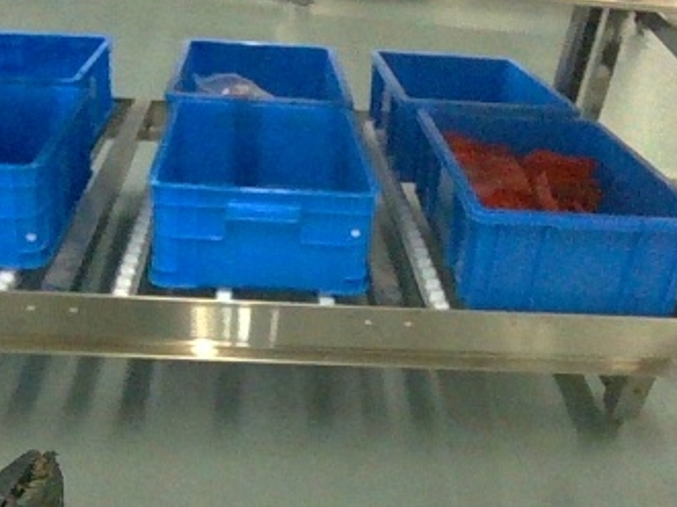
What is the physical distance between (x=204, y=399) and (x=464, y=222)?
607 mm

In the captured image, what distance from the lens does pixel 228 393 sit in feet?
4.940

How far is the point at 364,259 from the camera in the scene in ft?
3.863

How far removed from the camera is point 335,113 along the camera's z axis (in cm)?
148.6

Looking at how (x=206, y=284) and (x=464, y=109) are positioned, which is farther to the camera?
(x=464, y=109)

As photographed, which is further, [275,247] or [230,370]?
[230,370]

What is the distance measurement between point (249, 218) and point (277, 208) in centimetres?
4.2

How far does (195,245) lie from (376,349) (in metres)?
0.300

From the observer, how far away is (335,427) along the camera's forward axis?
1.456 metres

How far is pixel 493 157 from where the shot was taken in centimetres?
149.3

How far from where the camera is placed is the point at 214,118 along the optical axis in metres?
1.470

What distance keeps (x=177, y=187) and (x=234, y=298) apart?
0.643 ft

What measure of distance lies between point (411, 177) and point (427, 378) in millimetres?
385

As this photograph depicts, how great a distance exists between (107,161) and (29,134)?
0.153 m

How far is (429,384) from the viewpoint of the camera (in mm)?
1569

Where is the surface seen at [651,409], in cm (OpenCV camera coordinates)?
(58.4, 29.2, 156.5)

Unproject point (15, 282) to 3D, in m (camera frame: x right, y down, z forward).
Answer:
(-0.471, 0.042, 1.176)

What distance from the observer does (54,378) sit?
149.4 centimetres

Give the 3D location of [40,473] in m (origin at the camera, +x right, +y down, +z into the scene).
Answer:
(-0.035, 0.026, 0.094)

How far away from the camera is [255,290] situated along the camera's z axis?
1210 millimetres

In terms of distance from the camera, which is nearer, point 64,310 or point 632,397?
point 64,310
